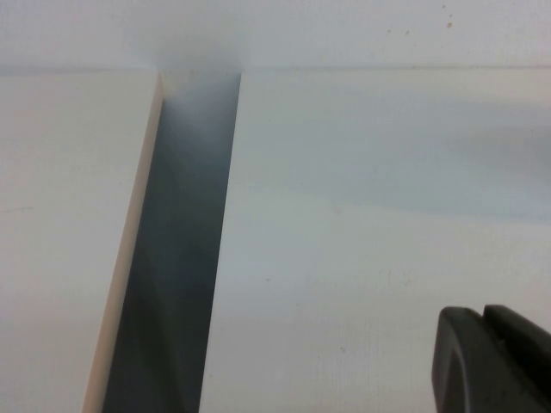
Query: Work out how far the point at (295, 86) is from the camera's viewpoint. Give it in cm. Round it. Say it as you would aloud.
Result: Sixty-one centimetres.
Query: How far do you reckon the point at (158, 345) is from the point at (376, 64)? Give it in cm. Round it. Say it as you would aloud.
Result: Fifty centimetres.
Query: depth of the point at (466, 329)
Give it in cm. Round it. Say it as you would aloud.
Result: Ten centimetres.
Query: Give the depth of the point at (530, 307) relative to the camera. Give it in cm. Round it. Say it as you would aloud.
Result: Thirty-eight centimetres.
Query: Is the point at (106, 87) more in the foreground than the point at (456, 346)? Answer yes or no.
Result: No.
Query: Can you tell how far the point at (158, 345) is from the camera? Give it in cm. Round it. Say it as you would aloud.
Result: Seventy-eight centimetres.
